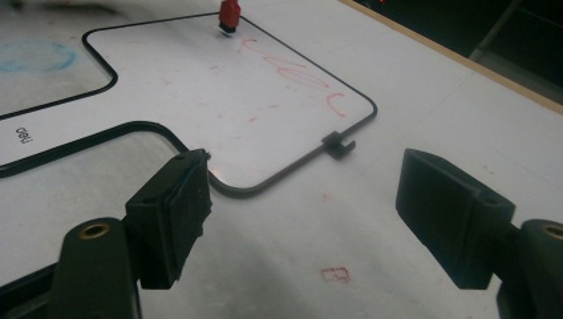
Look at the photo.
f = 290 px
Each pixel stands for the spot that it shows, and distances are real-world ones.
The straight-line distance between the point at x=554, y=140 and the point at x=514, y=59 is 1.36m.
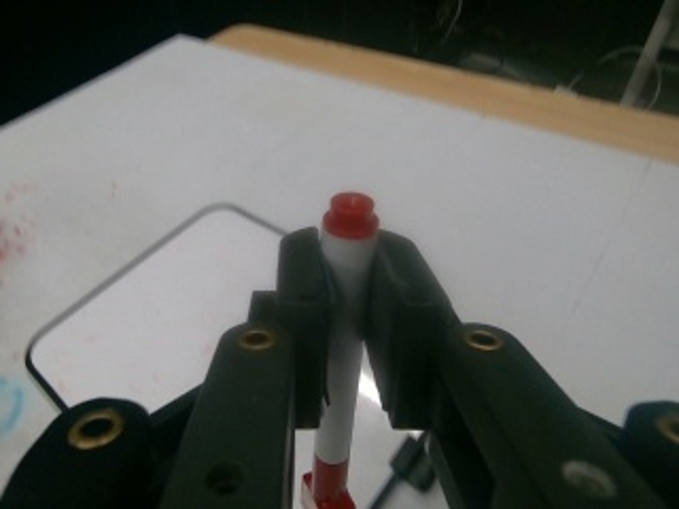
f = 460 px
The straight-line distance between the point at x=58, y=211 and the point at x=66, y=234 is 0.03m.
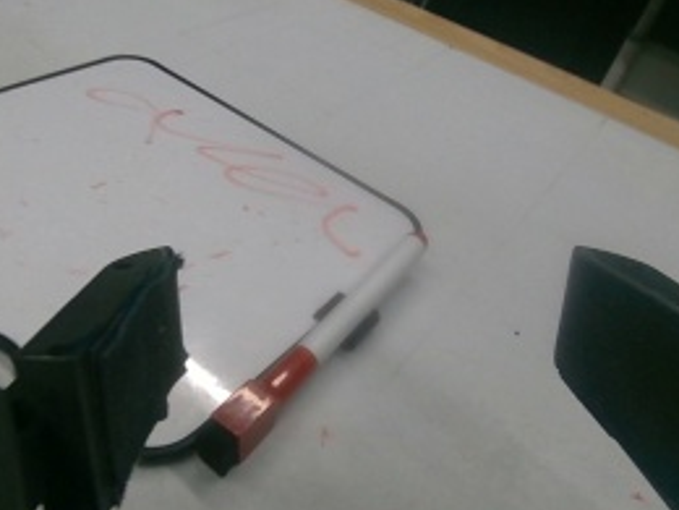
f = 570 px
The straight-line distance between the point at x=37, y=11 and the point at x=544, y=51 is 1.60m.
